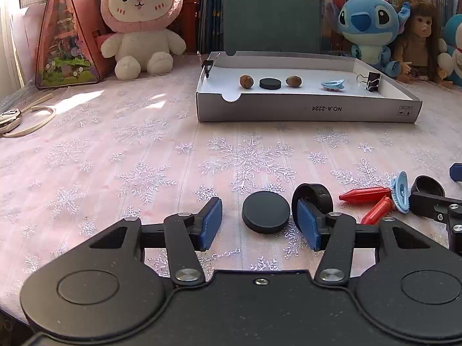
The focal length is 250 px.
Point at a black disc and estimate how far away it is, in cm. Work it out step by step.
Location: (265, 210)
Edges: (242, 212), (289, 212)
Apparent size = 289 - 242 = 47 px
Actual size: about 3.2 cm
Depth = focal length * actual size / apparent size = 250 * 3.2 / 47 = 17.0 cm
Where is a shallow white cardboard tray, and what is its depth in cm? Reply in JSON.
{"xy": [221, 98], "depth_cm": 25.6}
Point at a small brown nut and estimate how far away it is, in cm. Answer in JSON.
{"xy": [245, 80], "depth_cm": 35.0}
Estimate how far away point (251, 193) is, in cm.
18.6
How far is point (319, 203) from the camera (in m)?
0.131
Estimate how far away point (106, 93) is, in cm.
33.8
